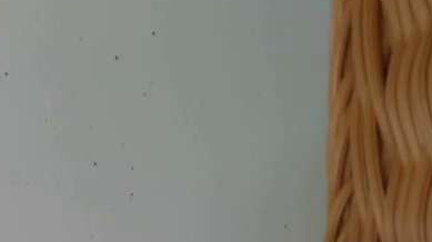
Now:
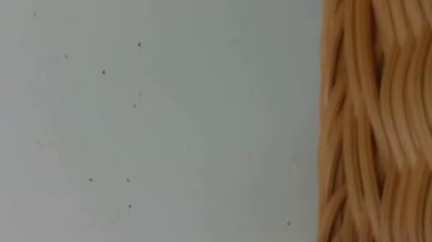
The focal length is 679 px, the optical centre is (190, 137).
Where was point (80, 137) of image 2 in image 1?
[92, 116]
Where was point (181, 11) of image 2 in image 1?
[202, 1]
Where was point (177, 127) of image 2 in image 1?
[188, 115]
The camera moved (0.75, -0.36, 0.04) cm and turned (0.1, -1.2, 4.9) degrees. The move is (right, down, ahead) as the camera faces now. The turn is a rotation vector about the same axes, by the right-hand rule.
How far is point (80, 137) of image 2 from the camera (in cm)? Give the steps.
In image 1: (92, 116)
Lens distortion: small
With the camera's turn undone = (92, 116) rotated by (-0.1, 1.2, -4.9) degrees = (105, 125)
Disparity in x = 105 - 80 = 25 px
Pixels from centre = 105 - 190 = -85 px
Depth = (focal length * move right - pixels from centre * move ahead) / disparity = (679 * 0.75 - (-85) * 0.04) / 25 = (509.25 - (-3.4)) / 25 = 512.65 / 25 = 20.5 cm
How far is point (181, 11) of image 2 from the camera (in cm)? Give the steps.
In image 1: (202, 1)
Lens distortion: small
With the camera's turn undone = (202, 1) rotated by (-0.1, 1.2, -4.9) degrees = (205, 1)
Disparity in x = 205 - 181 = 24 px
Pixels from centre = 205 - 190 = 15 px
Depth = (focal length * move right - pixels from centre * move ahead) / disparity = (679 * 0.75 - 15 * 0.04) / 24 = (509.25 - 0.6) / 24 = 508.65 / 24 = 21.2 cm
